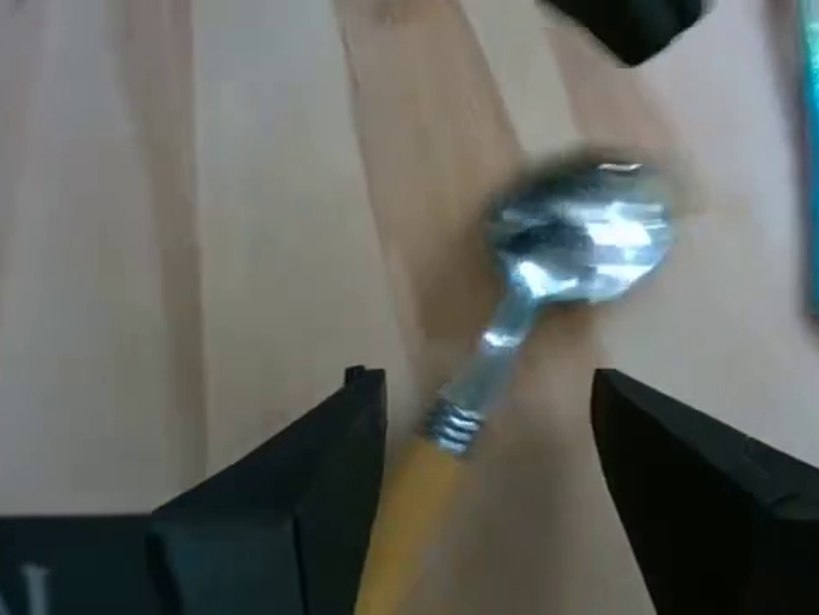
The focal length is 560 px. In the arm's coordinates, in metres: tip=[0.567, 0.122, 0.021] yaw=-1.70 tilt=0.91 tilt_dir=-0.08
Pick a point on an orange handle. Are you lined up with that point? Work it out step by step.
Orange handle: at (415, 487)
Spot straight below the gripper: (501, 417)
Offset right in the picture ≈ -0.018 m
Offset up in the picture ≈ -0.014 m
Picture right, in the arm's axes = (cos(yaw), sin(yaw)) = (cos(-1.70), sin(-1.70)) = (-0.129, -0.992)
Picture up, in the arm's axes = (-sin(yaw), cos(yaw)) = (0.992, -0.129)
Move = offset right · picture right + offset up · picture up = -0.018 · (-0.129, -0.992) + (-0.014) · (0.992, -0.129) = (-0.012, 0.020) m
Goal = tip + move = (0.567, 0.122) + (-0.012, 0.020) = (0.555, 0.142) m
Distance to move = √((-0.012)² + 0.020²) = 0.023 m
Lined up (within 0.02 m)? 0.023 ≥ 0.02, so no
